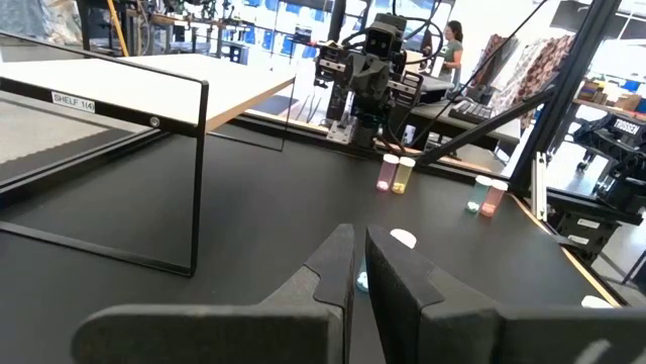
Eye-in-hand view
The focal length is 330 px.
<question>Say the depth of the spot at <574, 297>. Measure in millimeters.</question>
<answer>Maybe 413 mm.</answer>
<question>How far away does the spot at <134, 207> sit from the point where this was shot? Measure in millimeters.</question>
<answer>It's about 385 mm away.</answer>
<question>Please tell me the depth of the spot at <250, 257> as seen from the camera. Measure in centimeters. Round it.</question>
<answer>Looks like 35 cm.</answer>
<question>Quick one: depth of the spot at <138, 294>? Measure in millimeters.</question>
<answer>276 mm, roughly.</answer>
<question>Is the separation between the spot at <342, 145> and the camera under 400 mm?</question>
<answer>no</answer>
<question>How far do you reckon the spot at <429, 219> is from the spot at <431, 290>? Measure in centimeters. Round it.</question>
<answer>approx 49 cm</answer>
